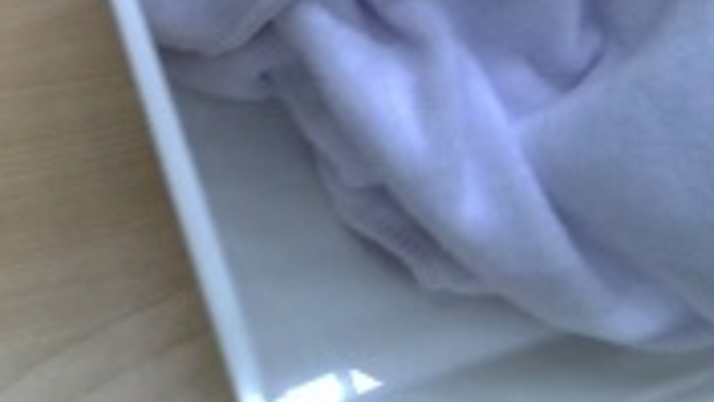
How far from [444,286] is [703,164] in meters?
0.079

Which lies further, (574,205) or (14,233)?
(14,233)

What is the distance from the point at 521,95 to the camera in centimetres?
21.8

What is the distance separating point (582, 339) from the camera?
0.841 feet

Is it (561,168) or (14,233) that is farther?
(14,233)

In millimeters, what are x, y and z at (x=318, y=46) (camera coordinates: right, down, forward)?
(-9, -35, 199)

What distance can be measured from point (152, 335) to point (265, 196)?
5.3cm

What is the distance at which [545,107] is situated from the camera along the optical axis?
0.216 meters

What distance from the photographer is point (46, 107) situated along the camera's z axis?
0.273 m

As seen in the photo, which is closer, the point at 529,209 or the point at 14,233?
the point at 529,209

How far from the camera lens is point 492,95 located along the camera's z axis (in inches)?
8.37

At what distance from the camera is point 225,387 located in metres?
0.237

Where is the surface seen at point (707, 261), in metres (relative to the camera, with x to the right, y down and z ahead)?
(0.077, 0.013, 0.206)

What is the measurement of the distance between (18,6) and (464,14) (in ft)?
0.546

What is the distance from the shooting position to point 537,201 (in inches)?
8.22

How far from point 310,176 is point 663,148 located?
109 mm

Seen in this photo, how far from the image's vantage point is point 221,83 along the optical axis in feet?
0.856

